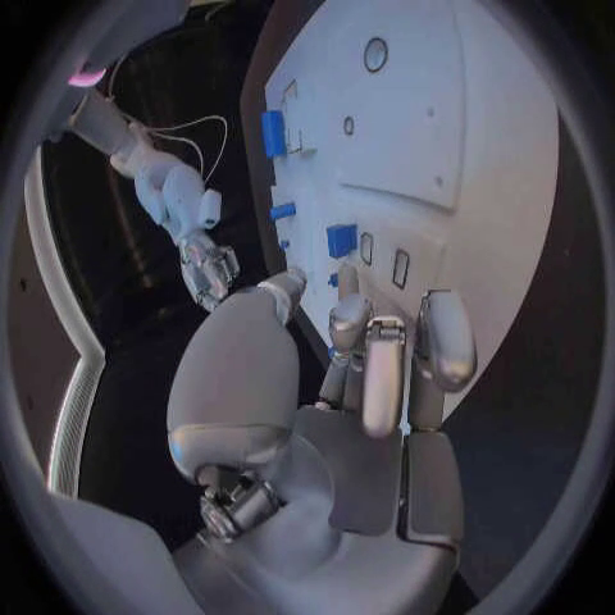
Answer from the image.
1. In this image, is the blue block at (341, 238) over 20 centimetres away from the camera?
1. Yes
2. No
2
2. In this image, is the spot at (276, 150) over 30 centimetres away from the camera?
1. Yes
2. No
2
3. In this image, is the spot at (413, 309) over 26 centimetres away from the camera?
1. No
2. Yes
1
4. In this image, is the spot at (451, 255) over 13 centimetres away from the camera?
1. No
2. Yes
1
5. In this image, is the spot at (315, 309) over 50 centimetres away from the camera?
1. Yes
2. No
2
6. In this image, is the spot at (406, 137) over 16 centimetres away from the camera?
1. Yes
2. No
2
